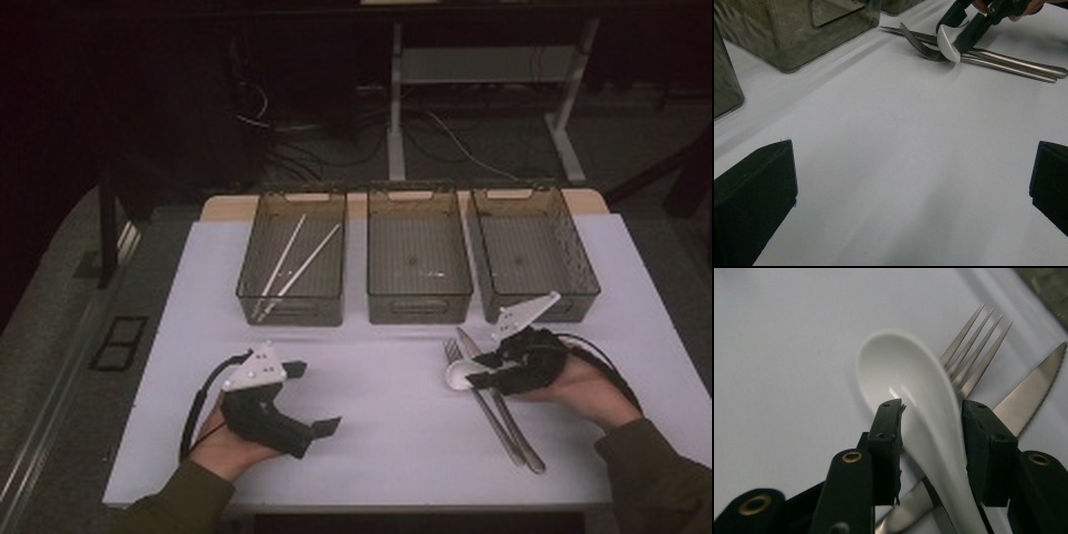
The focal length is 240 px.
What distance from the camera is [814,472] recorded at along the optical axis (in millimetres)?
119

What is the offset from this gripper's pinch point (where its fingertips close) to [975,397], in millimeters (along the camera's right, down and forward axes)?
(27, -9, 10)

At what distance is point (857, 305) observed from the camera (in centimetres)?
15.5

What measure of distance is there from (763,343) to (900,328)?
0.09 meters

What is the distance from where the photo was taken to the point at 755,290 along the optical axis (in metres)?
0.17

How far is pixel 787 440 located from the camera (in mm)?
128

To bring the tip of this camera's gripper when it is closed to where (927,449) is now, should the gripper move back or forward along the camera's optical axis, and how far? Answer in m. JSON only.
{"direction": "back", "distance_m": 0.022}

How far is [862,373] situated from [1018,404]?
0.08 m

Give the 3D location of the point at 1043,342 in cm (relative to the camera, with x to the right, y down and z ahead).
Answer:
(8.4, -3.2, 12.7)

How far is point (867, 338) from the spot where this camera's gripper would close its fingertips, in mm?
59

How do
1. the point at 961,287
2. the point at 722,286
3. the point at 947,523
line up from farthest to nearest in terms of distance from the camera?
the point at 722,286 > the point at 961,287 > the point at 947,523

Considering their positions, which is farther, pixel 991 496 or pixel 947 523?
pixel 947 523

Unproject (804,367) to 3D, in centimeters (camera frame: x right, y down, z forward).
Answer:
(-5.0, -2.0, 14.3)

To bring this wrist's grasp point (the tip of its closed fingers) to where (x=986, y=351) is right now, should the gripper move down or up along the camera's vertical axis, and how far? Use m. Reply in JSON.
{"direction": "up", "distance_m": 0.034}

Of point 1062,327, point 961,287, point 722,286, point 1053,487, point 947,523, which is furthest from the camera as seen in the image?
point 722,286

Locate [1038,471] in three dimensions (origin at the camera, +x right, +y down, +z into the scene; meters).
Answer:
(0.037, 0.018, 0.058)

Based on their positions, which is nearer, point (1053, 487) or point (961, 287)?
point (1053, 487)

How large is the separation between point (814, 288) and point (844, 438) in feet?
0.35

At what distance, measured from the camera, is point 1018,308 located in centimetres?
13.7

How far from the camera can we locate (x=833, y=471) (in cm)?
6.1

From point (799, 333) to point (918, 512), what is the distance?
124 mm

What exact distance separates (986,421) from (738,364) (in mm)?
146

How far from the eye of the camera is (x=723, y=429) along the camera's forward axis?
13.6 centimetres

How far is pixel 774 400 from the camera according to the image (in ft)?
0.45

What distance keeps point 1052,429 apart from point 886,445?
0.293 ft

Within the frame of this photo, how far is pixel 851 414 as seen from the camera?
0.419 feet
